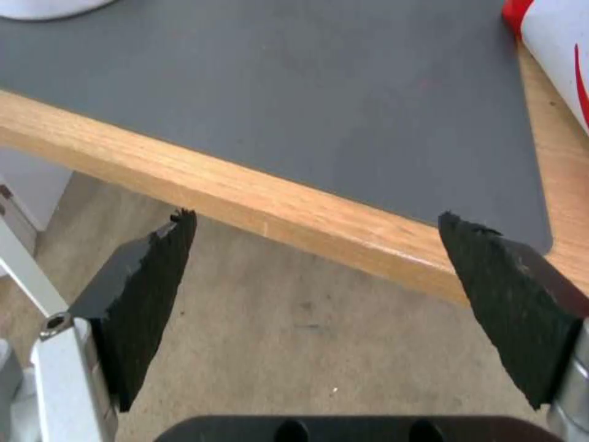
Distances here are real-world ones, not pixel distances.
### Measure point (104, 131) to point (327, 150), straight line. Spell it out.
Twenty-one centimetres.

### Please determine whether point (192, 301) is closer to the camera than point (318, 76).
No.

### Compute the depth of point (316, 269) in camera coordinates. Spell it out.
One hundred eight centimetres.

